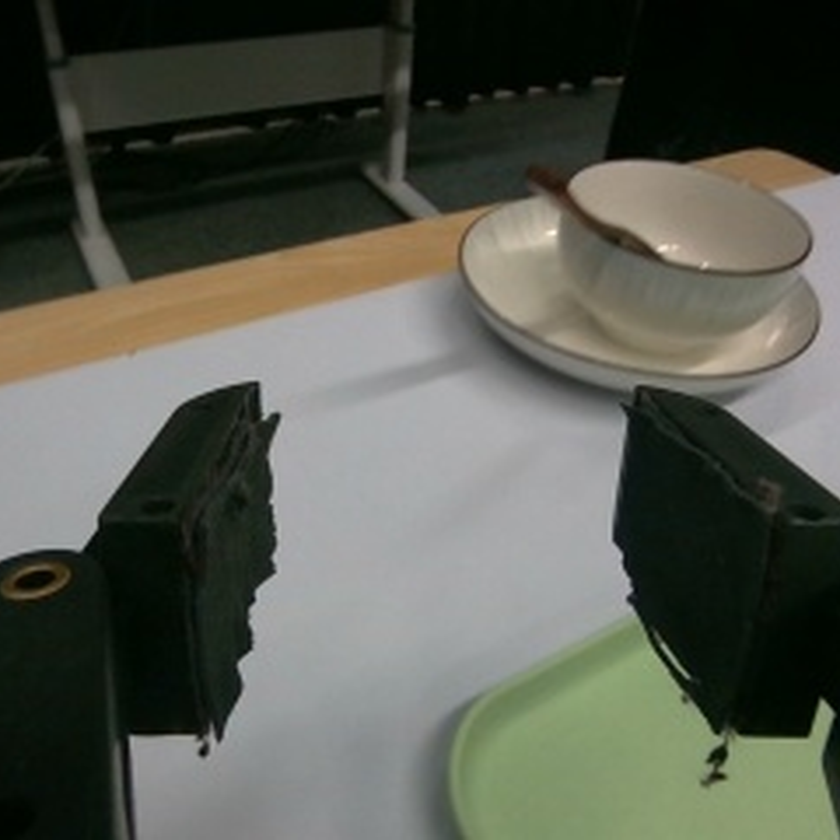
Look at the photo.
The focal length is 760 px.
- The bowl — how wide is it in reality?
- Around 4.0 inches
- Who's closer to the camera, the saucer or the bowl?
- The bowl
